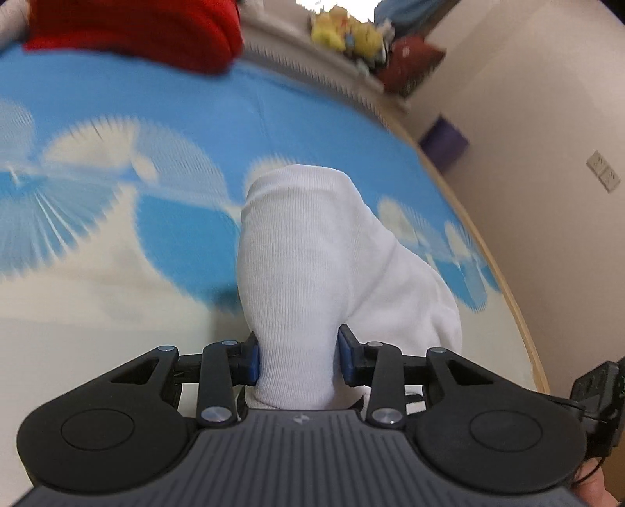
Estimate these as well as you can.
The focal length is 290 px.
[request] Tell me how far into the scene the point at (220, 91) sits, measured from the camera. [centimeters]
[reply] 54.6
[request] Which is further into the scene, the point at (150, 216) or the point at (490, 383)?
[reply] point at (150, 216)
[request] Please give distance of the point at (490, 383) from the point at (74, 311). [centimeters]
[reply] 27.6
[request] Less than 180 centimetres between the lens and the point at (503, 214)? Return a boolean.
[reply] True
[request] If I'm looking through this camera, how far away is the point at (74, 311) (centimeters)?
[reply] 18.3
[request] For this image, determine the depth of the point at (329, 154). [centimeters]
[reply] 63.0
